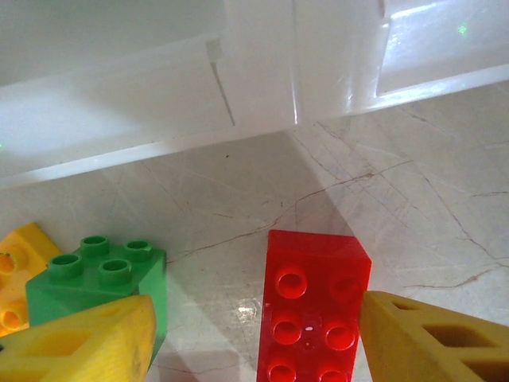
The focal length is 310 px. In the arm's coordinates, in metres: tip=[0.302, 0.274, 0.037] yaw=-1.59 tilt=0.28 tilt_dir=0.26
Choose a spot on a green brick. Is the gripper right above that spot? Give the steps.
Green brick: pixel (103, 272)
Where the gripper would land: (256, 301)
Offset right in the image ≈ -0.044 m
Offset up in the image ≈ 0.012 m
Image right, in the arm's axes = (cos(yaw), sin(yaw)) = (cos(-1.59), sin(-1.59)) = (-0.019, -1.000)
Image up, in the arm's axes = (-sin(yaw), cos(yaw)) = (1.000, -0.019)
Move = offset right × image right + offset up × image up = -0.044 × (-0.019, -1.000) + 0.012 × (1.000, -0.019) = (0.013, 0.044) m
Goal = tip + move = (0.302, 0.274) + (0.013, 0.044) = (0.315, 0.318) m
Distance to move = √(0.013² + 0.044²) = 0.046 m
Lined up (within 0.02 m)? 0.046 ≥ 0.02, so no
